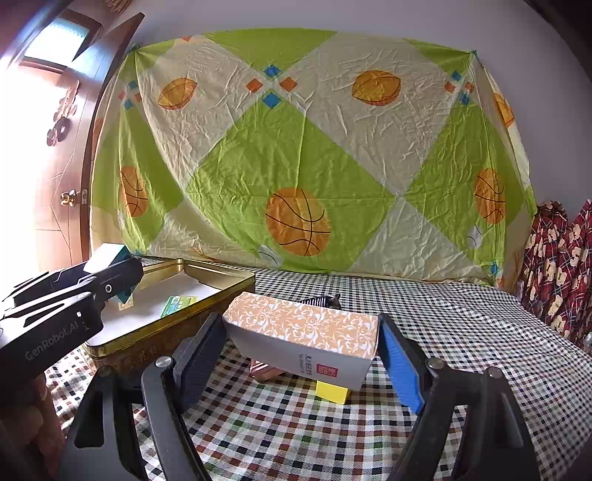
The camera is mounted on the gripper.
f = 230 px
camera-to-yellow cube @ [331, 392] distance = 169 mm
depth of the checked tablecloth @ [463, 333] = 275 mm
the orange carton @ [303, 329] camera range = 101 mm
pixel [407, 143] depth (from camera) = 465 mm
